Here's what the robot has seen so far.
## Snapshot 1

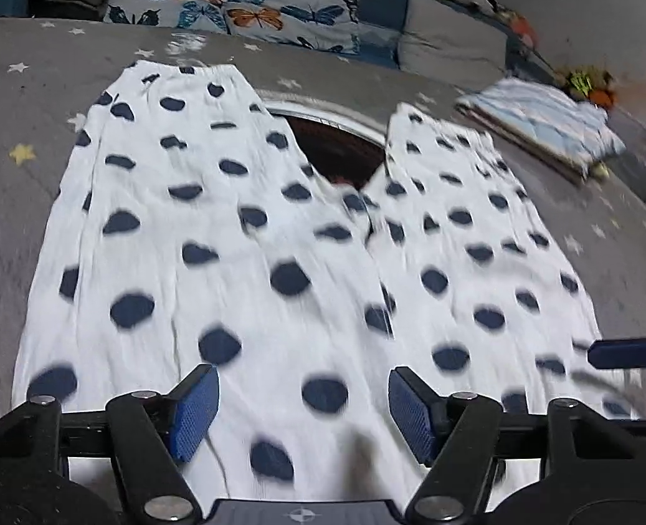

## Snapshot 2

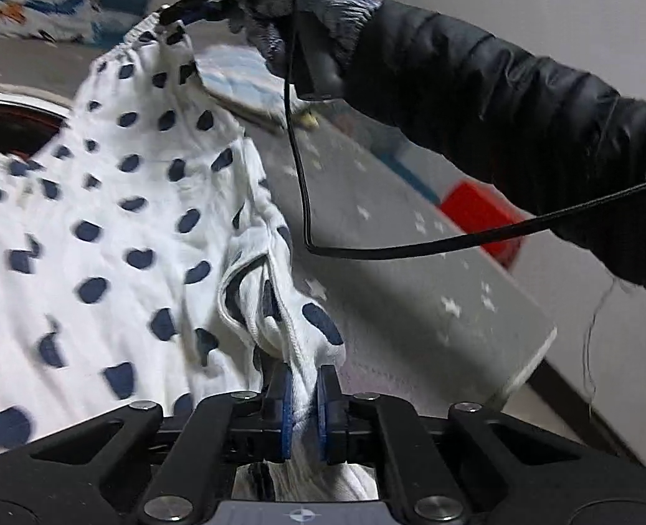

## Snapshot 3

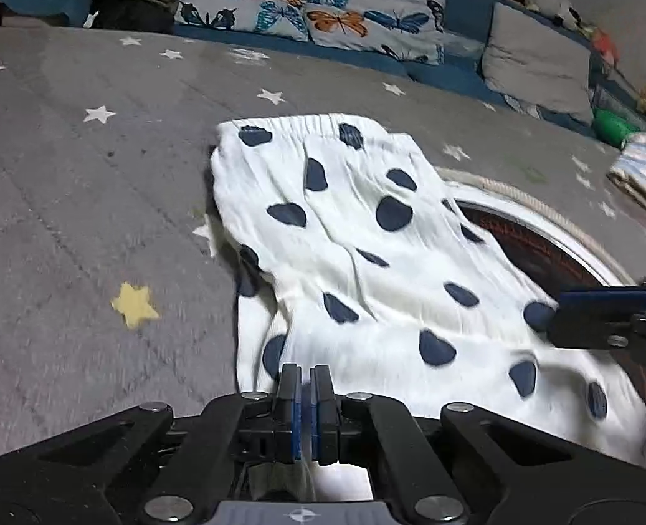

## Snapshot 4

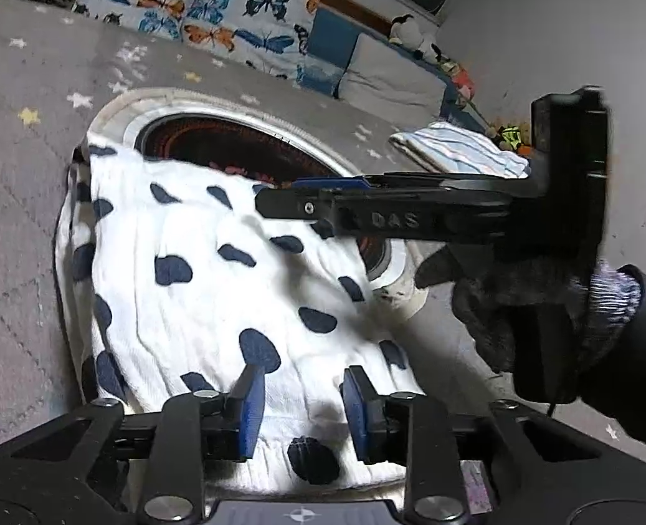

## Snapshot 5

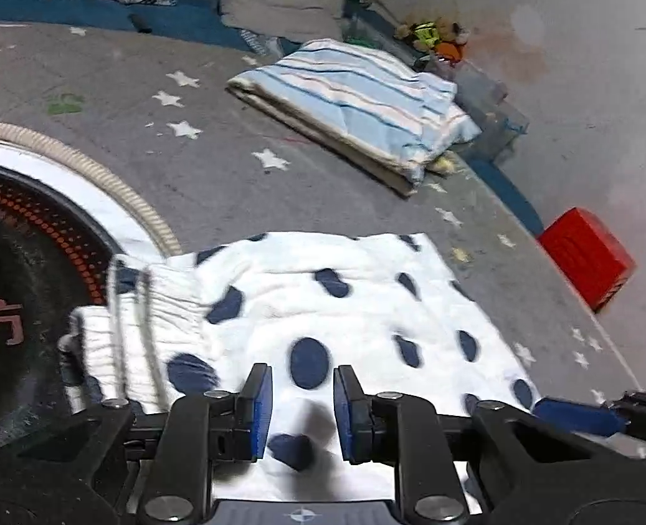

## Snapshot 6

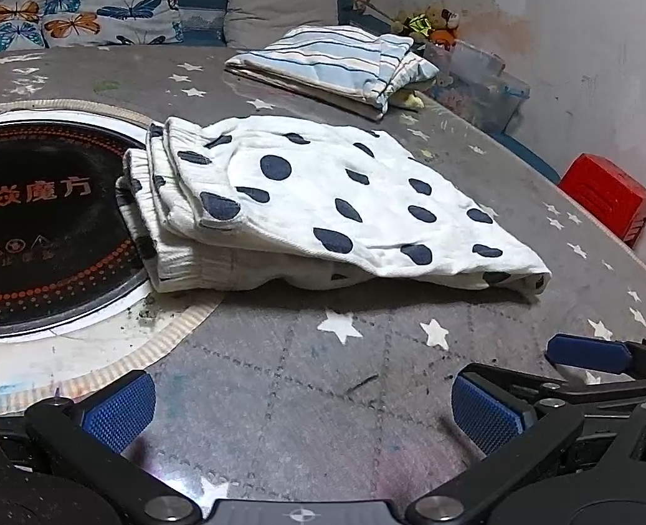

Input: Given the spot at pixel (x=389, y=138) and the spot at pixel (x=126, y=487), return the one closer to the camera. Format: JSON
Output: {"answer": "spot at pixel (x=126, y=487)"}
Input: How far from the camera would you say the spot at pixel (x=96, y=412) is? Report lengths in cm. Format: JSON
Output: {"answer_cm": 9.8}
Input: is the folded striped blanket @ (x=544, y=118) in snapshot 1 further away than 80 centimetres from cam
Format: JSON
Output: {"answer": false}
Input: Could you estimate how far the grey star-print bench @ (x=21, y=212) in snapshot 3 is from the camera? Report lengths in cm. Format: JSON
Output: {"answer_cm": 19.0}
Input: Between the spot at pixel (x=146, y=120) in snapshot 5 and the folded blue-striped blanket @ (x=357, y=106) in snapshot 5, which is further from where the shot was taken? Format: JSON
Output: {"answer": "folded blue-striped blanket @ (x=357, y=106) in snapshot 5"}
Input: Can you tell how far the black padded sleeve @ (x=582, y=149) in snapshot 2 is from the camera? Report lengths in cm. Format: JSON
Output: {"answer_cm": 26.9}
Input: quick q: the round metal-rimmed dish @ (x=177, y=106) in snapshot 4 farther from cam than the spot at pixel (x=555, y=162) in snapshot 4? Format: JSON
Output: {"answer": true}
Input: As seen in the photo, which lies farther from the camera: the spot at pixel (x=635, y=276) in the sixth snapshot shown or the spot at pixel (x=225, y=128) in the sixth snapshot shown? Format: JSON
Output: {"answer": "spot at pixel (x=635, y=276) in the sixth snapshot shown"}
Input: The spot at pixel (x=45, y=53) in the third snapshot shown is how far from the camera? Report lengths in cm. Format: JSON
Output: {"answer_cm": 31.7}
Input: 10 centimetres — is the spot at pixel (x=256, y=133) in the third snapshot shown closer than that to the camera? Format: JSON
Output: {"answer": false}
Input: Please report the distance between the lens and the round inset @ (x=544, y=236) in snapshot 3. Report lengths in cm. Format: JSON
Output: {"answer_cm": 31.6}
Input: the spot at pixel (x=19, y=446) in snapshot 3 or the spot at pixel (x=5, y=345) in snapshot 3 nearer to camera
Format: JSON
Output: {"answer": "spot at pixel (x=19, y=446) in snapshot 3"}
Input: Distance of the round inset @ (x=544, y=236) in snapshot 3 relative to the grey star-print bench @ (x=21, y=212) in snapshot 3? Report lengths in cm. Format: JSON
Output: {"answer_cm": 33.5}
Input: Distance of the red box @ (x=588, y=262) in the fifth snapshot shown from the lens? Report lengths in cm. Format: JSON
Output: {"answer_cm": 127.1}
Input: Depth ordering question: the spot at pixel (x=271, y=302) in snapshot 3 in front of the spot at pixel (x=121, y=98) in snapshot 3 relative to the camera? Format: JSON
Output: {"answer": true}
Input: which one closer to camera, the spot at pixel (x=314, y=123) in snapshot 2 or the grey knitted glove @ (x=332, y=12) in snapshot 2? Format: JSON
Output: {"answer": "grey knitted glove @ (x=332, y=12) in snapshot 2"}
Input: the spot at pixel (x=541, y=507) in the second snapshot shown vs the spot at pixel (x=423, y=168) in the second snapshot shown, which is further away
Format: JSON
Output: {"answer": "spot at pixel (x=423, y=168) in the second snapshot shown"}
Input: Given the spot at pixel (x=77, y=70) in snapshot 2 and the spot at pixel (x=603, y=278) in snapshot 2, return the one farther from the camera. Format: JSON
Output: {"answer": "spot at pixel (x=603, y=278) in snapshot 2"}
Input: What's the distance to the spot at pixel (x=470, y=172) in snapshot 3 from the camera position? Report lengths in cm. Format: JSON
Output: {"answer_cm": 34.6}
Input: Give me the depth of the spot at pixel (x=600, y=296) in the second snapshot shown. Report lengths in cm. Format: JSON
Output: {"answer_cm": 156.5}
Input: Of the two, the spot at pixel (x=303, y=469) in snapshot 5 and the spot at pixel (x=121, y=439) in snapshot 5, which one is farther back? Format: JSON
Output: {"answer": "spot at pixel (x=303, y=469) in snapshot 5"}
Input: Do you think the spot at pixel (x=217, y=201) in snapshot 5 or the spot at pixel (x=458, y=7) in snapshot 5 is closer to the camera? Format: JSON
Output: {"answer": "spot at pixel (x=217, y=201) in snapshot 5"}
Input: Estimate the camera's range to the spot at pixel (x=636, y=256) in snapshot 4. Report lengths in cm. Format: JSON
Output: {"answer_cm": 166.9}
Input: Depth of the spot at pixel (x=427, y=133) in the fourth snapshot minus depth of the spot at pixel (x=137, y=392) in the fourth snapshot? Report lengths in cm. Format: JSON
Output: {"answer_cm": 63.0}
